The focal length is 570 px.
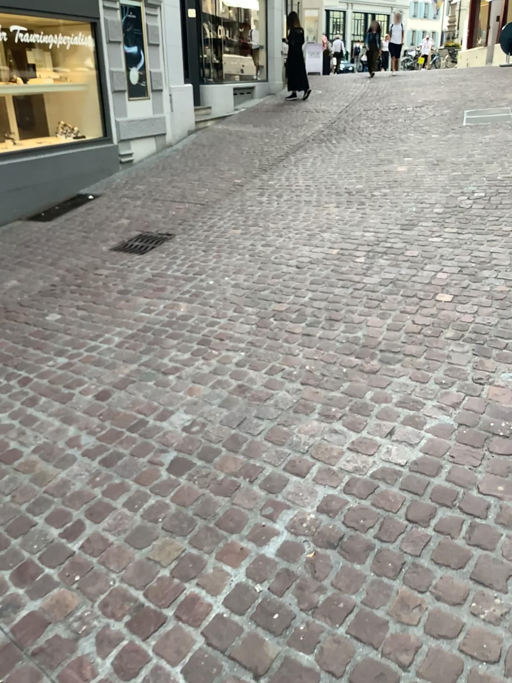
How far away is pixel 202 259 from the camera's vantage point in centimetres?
442

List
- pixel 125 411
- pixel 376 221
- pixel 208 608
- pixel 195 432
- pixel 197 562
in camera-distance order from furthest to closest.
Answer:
pixel 376 221
pixel 125 411
pixel 195 432
pixel 197 562
pixel 208 608

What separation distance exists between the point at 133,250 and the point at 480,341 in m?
3.03

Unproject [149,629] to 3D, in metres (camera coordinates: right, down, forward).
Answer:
(-0.29, 0.82, 1.59)

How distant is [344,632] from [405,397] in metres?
1.15

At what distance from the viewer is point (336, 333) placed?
306cm

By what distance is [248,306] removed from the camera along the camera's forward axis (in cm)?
350

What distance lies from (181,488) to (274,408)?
1.92 feet

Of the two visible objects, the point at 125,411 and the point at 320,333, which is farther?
the point at 320,333

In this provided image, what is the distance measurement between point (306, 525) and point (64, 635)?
78cm

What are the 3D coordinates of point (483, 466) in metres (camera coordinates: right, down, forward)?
(0.80, 0.46, 2.00)

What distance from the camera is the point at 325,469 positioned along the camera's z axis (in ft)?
6.86

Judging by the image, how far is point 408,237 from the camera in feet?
14.0

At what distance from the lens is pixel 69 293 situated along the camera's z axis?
409 centimetres

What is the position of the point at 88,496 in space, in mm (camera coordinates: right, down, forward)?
(-612, 595, 2102)

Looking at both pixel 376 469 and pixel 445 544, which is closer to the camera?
pixel 445 544

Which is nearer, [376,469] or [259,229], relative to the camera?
[376,469]

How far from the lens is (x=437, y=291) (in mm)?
3412

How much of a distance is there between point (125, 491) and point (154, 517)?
20 centimetres

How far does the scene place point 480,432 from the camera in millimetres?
2193

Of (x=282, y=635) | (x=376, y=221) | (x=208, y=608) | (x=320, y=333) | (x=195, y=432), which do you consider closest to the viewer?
(x=282, y=635)

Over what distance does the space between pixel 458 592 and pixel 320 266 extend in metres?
2.67

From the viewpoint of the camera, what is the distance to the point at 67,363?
3.08 metres
